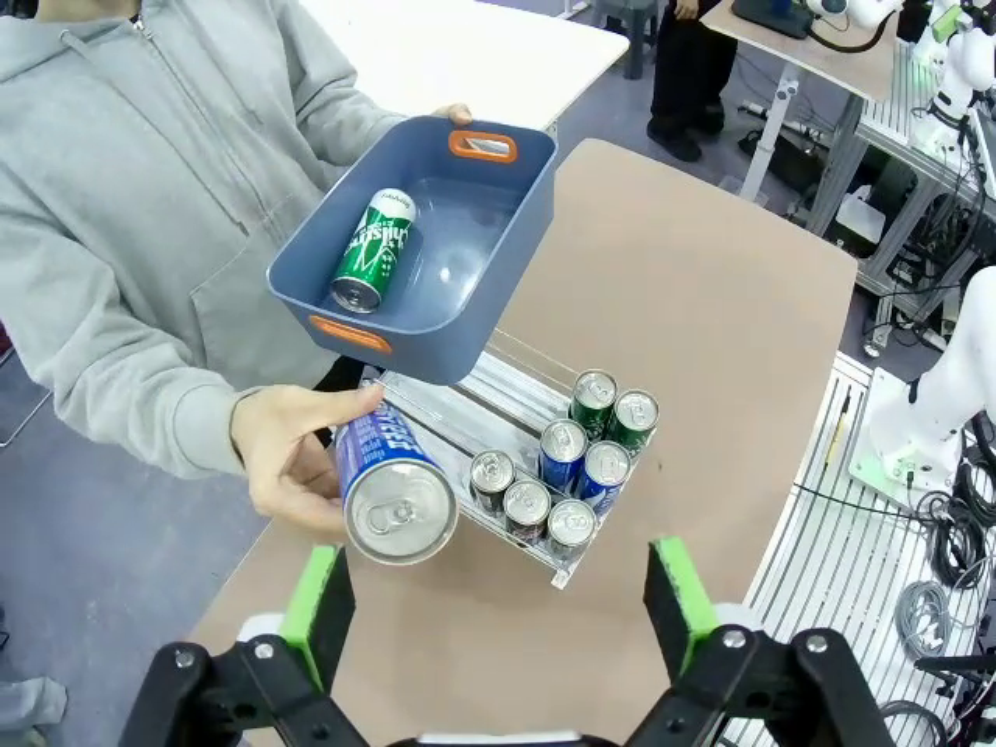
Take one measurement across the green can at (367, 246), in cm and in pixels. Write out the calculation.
Actual size ≈ 5.5 cm
Edge pixels: (351, 239), (398, 260)
Size in pixels = √((398 − 351)² + (260 − 239)²) = 51 px
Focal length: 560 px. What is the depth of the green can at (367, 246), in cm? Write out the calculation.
Depth = focal length × actual size / size in pixels = 560 × 5.5 / 51 = 60.4 cm
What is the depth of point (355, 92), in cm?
70.1
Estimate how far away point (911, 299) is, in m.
1.743
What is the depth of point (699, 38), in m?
1.847
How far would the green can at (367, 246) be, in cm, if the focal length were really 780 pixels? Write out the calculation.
Depth = focal length × actual size / size in pixels = 780 × 5.5 / 51 = 84.1 cm
